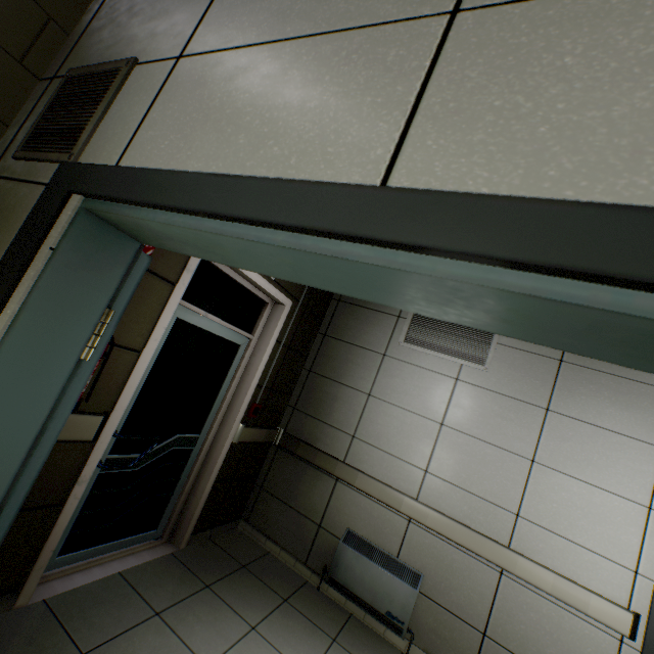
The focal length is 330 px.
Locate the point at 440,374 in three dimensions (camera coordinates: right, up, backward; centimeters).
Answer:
(121, -51, -348)

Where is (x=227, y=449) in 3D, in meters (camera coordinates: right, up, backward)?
(-0.97, -1.19, -3.20)

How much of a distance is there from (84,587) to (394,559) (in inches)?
97.5

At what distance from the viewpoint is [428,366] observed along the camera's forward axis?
3.55 meters

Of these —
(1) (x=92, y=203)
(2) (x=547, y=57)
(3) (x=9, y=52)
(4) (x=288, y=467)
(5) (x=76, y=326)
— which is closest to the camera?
(2) (x=547, y=57)

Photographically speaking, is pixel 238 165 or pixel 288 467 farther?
pixel 288 467

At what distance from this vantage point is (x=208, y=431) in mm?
3146

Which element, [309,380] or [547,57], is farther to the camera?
[309,380]

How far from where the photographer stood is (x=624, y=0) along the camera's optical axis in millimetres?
498

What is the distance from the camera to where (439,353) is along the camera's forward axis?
353 centimetres

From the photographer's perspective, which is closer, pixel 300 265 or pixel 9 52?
pixel 300 265

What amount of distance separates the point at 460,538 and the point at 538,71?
136 inches

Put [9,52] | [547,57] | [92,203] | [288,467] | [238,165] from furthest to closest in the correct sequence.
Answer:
[288,467] > [9,52] > [92,203] > [238,165] > [547,57]

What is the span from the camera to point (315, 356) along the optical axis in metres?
4.10

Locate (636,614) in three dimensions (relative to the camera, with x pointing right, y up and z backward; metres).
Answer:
(2.27, -2.11, -2.40)

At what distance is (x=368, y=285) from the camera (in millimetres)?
633

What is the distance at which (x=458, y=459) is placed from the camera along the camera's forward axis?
317cm

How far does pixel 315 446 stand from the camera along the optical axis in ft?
12.3

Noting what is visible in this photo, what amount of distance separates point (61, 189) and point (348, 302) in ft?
11.0

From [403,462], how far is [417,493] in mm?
300

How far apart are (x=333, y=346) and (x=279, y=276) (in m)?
3.25

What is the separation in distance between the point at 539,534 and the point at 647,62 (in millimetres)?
3433

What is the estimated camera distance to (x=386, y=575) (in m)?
2.97
